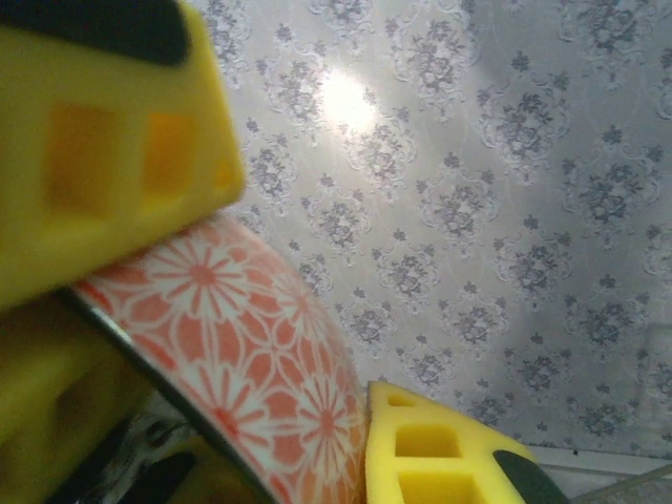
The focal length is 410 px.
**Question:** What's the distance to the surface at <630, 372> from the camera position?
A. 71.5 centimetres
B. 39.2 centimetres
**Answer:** B

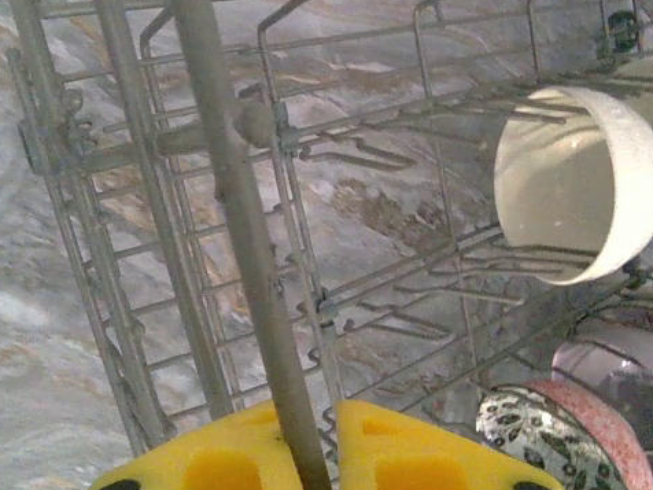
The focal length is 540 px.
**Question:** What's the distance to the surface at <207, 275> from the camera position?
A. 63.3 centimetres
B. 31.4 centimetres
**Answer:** B

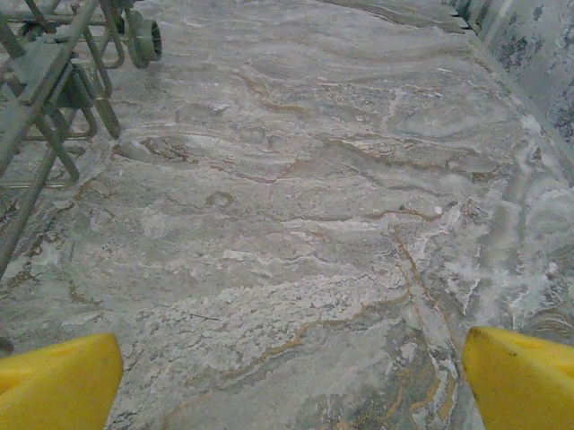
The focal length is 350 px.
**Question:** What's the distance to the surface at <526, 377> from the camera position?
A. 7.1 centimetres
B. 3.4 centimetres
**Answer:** A

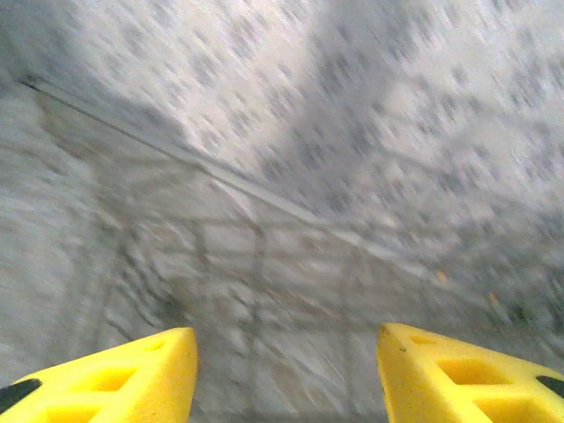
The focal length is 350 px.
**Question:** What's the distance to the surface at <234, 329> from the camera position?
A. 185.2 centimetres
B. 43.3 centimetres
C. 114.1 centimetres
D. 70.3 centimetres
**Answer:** B

